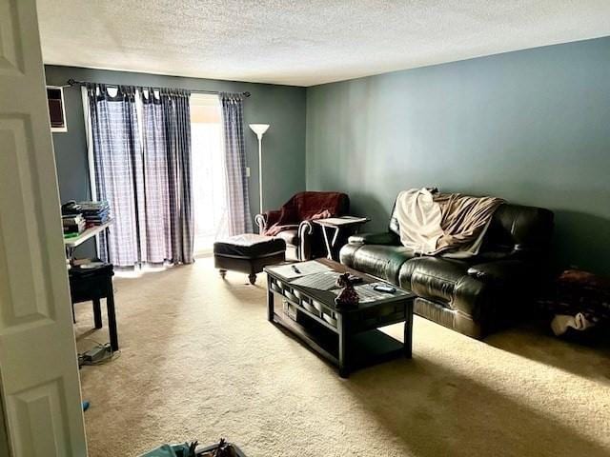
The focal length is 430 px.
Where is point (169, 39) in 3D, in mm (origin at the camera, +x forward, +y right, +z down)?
(3369, -1064, -1482)

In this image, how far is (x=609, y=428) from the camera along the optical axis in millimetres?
2277

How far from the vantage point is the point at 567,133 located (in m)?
3.68

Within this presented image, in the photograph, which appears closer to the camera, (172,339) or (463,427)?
(463,427)

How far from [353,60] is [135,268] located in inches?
138

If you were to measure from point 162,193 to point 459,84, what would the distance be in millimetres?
3618

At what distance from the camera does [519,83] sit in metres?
3.95

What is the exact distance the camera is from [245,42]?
137 inches

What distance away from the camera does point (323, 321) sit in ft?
9.73

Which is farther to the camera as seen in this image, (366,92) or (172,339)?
(366,92)

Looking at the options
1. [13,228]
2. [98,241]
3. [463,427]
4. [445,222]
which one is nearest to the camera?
[13,228]

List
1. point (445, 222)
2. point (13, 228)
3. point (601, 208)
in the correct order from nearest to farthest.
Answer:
point (13, 228)
point (601, 208)
point (445, 222)

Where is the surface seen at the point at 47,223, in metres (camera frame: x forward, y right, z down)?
(1.42, -0.85, -0.02)

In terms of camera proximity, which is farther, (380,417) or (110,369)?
(110,369)

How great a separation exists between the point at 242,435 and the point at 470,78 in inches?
153

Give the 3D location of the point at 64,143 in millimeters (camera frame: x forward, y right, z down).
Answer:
(4820, -2698, -956)

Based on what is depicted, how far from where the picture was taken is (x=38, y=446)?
58.7 inches

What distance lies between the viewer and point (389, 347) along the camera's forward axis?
120 inches

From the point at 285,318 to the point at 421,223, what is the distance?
1772mm

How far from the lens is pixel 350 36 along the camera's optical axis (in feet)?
10.8

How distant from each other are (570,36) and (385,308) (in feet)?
8.58

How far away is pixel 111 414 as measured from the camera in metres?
2.42

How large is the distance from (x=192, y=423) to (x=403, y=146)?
3.90 metres
